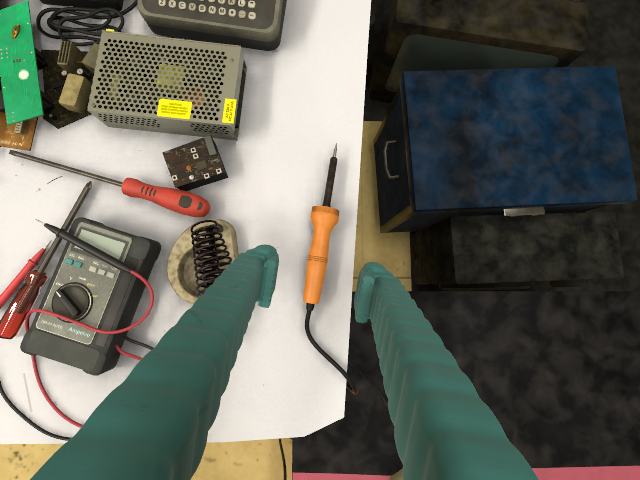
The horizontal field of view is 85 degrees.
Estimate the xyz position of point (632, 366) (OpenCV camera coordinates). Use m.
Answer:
(0.611, 0.247, 0.679)

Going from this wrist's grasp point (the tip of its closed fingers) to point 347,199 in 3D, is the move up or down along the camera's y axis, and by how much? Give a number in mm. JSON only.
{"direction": "up", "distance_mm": 87}

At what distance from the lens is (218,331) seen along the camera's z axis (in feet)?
0.428

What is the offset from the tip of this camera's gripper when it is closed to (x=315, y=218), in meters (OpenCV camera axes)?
(-0.002, -0.061, 0.097)

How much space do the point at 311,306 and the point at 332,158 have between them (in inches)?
6.92

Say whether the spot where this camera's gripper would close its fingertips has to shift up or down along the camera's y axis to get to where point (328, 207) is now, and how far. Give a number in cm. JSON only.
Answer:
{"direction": "up", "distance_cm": 7.3}

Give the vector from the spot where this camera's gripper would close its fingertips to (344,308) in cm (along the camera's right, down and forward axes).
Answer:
(3.2, 4.5, 11.3)

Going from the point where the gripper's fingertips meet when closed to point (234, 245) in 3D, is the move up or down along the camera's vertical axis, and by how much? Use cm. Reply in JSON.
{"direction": "up", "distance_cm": 3.0}

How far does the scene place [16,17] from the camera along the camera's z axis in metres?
0.409

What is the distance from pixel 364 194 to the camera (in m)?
1.205

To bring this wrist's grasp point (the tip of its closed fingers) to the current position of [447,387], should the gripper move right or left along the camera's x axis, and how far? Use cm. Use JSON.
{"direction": "right", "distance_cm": 4.5}

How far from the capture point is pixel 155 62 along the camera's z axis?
436 millimetres

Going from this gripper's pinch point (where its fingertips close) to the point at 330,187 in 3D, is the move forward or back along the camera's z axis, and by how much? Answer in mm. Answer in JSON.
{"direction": "forward", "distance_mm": 110}

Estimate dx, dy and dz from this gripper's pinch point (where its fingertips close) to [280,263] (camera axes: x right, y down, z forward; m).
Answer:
(-0.045, -0.008, 0.117)

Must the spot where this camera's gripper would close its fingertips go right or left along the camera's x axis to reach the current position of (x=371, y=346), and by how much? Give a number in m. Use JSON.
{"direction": "right", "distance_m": 0.101}

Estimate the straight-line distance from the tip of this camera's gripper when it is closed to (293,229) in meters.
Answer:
0.135

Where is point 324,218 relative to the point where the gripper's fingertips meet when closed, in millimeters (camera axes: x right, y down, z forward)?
(8, -61, 93)

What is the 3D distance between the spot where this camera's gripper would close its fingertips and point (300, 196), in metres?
0.158

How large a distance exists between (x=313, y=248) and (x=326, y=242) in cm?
1.7

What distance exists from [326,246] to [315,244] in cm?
1.3
